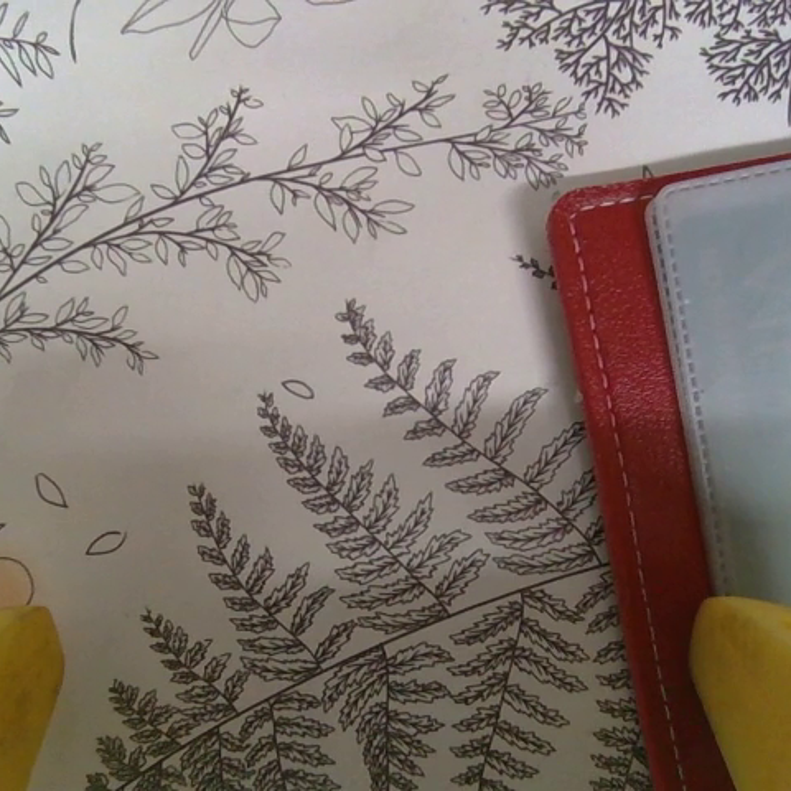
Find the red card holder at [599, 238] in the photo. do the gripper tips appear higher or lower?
lower
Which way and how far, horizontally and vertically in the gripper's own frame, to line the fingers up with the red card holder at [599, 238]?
right by 0.03 m / up by 0.05 m
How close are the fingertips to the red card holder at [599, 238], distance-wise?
0.07 m
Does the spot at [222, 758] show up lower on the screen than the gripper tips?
yes
